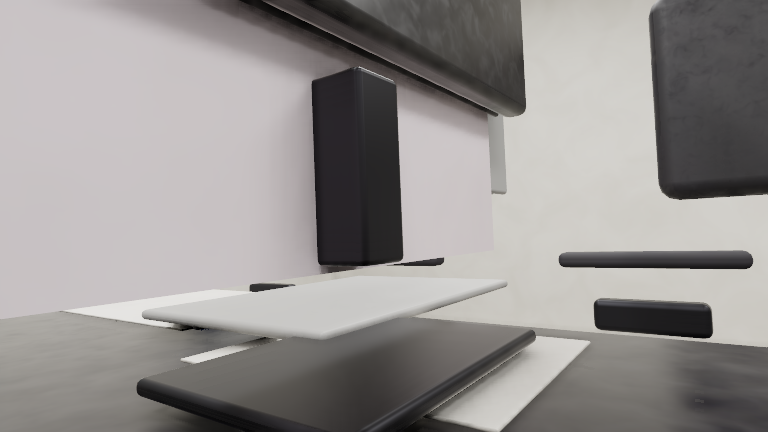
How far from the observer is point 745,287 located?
3238 mm

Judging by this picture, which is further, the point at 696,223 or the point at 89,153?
the point at 696,223

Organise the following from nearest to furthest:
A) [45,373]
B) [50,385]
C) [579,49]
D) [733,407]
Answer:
[733,407] < [50,385] < [45,373] < [579,49]

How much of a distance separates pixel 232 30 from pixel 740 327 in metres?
4.03

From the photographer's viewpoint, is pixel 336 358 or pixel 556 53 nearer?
pixel 336 358

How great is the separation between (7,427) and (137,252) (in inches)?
6.23

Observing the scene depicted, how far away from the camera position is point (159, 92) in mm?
251

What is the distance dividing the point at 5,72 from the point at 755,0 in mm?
1380

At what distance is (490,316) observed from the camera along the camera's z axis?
432.5 cm

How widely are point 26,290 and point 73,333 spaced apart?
457mm

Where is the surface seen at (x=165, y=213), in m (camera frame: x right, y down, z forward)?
(-0.117, -0.001, 0.250)

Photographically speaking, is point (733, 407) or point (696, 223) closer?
point (733, 407)

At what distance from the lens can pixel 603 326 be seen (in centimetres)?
103.0

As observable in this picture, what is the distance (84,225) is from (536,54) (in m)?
4.38

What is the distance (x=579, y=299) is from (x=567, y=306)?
0.386 feet

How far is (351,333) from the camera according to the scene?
16.05 inches

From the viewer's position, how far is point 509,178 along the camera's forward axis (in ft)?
13.86

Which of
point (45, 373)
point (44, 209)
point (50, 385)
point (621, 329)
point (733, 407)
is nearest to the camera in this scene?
point (44, 209)

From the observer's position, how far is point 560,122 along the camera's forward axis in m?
3.97

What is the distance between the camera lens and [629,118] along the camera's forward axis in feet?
12.01

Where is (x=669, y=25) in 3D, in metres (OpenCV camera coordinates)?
(0.702, -0.469, 1.148)

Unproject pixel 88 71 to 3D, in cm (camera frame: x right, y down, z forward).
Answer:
(-14.1, -6.9, 22.3)

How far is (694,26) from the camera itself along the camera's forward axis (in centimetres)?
111.8
